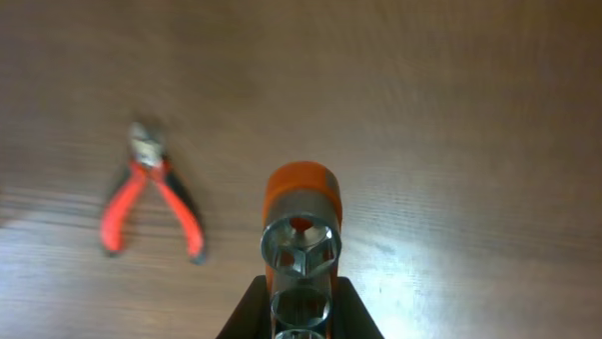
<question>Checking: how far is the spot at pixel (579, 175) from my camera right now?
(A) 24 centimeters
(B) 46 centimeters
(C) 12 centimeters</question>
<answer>(A) 24 centimeters</answer>
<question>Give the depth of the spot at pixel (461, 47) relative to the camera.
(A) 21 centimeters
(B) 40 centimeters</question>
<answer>(A) 21 centimeters</answer>
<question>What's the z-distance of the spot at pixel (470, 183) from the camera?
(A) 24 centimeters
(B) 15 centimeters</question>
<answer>(A) 24 centimeters</answer>
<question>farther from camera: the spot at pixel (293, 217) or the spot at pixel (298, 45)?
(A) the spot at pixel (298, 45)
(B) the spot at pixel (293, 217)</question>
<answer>(A) the spot at pixel (298, 45)</answer>
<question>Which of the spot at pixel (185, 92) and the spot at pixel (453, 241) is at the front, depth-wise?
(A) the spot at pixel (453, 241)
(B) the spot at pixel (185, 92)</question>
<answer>(B) the spot at pixel (185, 92)</answer>
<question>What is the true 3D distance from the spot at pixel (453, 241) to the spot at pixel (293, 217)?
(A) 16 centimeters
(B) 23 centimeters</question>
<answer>(B) 23 centimeters</answer>
